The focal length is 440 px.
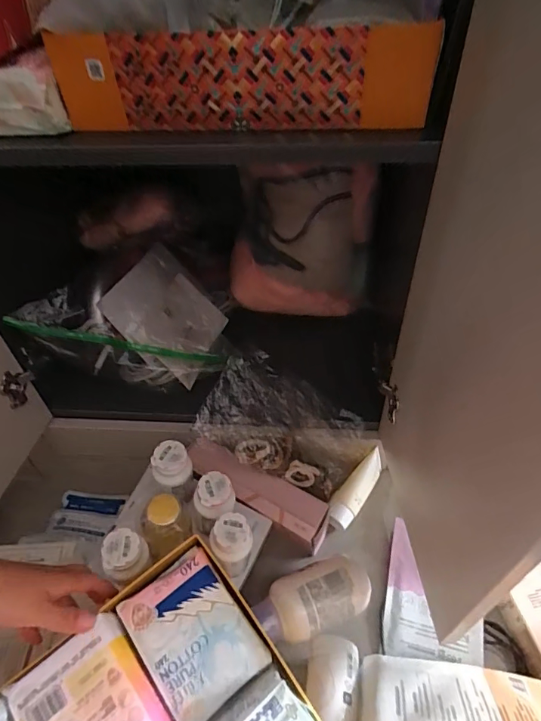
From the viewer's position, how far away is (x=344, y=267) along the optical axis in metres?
0.77

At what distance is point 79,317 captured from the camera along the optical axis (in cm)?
66.8

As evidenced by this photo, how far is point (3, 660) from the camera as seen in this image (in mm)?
527

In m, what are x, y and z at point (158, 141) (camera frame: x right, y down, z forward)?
(-0.109, -0.212, 0.429)

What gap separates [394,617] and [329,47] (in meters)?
0.64

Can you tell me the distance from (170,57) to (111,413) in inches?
20.55

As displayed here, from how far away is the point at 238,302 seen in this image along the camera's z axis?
85.6 cm

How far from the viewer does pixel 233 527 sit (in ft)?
1.62

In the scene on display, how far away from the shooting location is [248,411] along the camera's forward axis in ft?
2.16

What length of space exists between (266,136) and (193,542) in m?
0.41

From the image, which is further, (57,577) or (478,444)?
(478,444)

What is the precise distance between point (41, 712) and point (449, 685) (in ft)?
1.28

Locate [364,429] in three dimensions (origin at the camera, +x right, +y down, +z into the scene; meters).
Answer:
(0.146, 0.107, 0.684)

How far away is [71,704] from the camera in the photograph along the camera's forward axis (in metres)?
0.37

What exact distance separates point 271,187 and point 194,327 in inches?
10.18

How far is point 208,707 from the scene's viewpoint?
1.279 feet

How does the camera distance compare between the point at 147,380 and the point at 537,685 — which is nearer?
the point at 537,685

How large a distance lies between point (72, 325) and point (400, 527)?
22.24 inches

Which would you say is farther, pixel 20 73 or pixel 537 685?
pixel 537 685

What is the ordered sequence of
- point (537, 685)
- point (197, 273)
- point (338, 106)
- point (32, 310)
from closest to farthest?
point (338, 106) → point (537, 685) → point (32, 310) → point (197, 273)

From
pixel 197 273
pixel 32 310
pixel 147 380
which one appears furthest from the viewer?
pixel 197 273

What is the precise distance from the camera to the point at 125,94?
1.384 feet

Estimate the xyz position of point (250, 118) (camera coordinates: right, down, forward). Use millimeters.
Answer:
(-19, -229, 418)
